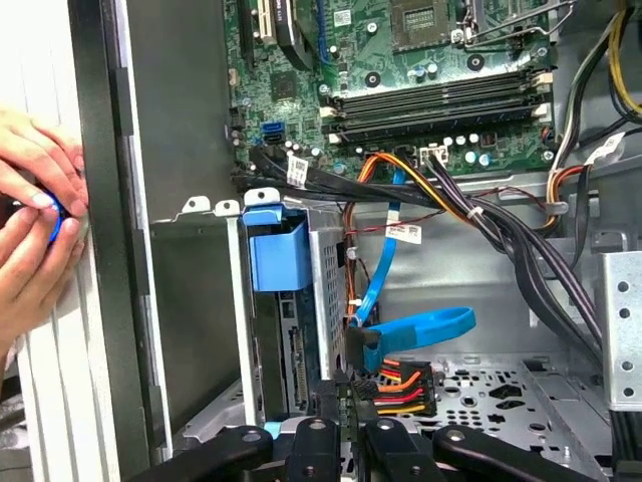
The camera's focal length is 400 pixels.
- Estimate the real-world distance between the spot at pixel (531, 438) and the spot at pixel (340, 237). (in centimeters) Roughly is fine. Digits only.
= 15
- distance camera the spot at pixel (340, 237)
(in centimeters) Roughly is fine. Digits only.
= 25
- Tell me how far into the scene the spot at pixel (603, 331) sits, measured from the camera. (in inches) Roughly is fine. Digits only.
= 6
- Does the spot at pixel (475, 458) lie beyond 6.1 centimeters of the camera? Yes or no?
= Yes
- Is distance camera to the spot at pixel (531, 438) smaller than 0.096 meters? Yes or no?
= No
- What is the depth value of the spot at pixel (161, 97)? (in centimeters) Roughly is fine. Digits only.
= 23
